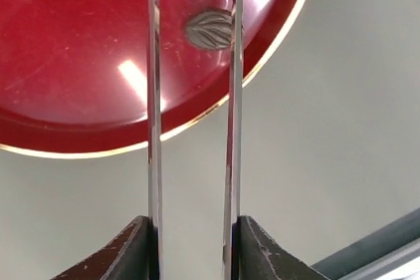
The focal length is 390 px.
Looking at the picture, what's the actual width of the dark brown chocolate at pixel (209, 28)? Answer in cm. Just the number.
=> 3
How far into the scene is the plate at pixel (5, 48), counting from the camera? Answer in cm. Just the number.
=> 24
